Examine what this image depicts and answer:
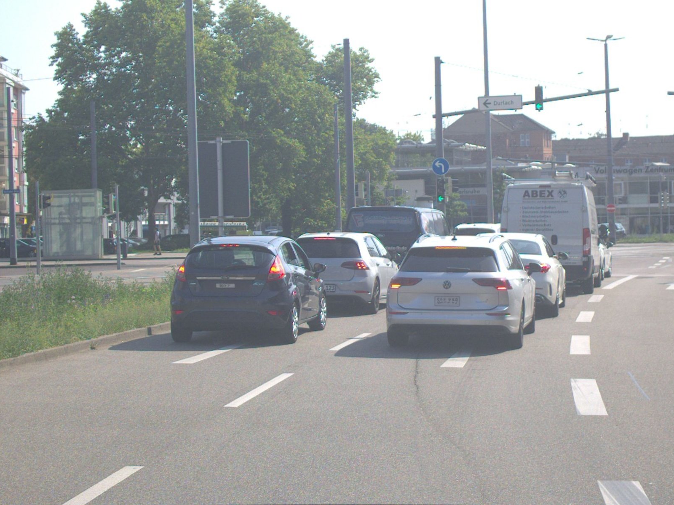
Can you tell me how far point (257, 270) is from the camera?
61.8ft

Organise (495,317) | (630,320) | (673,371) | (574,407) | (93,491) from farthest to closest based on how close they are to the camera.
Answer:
(630,320) → (495,317) → (673,371) → (574,407) → (93,491)

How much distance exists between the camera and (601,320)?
24.1 m

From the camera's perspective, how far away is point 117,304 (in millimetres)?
21684

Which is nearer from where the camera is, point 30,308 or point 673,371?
point 673,371

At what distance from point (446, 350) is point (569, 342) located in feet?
7.29

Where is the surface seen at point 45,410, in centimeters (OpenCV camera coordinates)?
(-242, 131, 1200)

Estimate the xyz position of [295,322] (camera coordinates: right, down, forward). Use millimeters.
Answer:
(-545, 912, 18955)

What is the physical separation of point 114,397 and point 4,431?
6.60ft

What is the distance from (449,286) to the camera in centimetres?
1771

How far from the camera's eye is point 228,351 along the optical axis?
18193 millimetres

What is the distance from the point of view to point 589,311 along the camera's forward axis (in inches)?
1035

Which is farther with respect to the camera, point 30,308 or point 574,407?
point 30,308

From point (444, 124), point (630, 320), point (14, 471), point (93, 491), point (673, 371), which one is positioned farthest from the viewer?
point (444, 124)

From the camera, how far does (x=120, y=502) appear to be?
8.09 metres

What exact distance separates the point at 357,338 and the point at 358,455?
33.7 ft

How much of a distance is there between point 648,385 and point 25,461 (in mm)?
7063

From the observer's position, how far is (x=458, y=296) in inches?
691

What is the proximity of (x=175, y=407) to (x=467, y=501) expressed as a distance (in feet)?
15.0

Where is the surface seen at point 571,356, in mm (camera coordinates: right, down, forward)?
(2867, 1262, 17611)

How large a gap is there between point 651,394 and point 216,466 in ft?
18.5

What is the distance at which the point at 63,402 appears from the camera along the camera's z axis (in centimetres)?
1253
